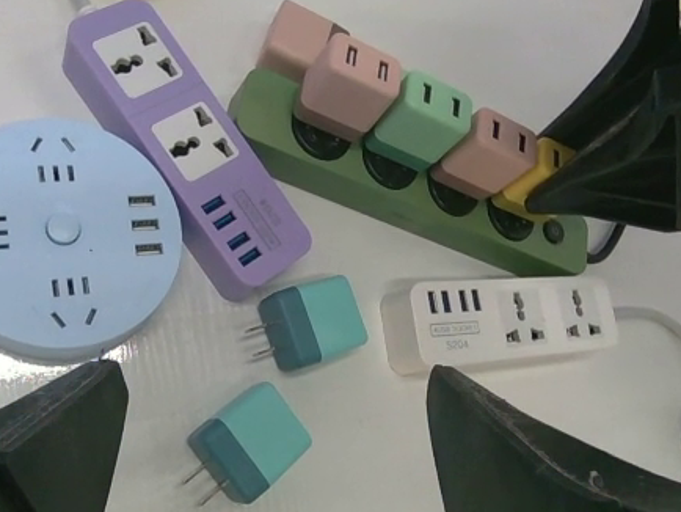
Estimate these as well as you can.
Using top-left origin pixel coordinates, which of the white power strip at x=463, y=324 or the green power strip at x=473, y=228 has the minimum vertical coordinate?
The green power strip
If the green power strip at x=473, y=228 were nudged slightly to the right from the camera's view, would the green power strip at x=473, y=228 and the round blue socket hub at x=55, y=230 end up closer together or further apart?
Further apart
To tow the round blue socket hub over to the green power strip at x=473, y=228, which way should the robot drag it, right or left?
Right
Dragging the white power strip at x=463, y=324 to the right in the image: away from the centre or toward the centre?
Away from the centre
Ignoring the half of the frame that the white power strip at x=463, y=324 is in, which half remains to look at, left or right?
Left
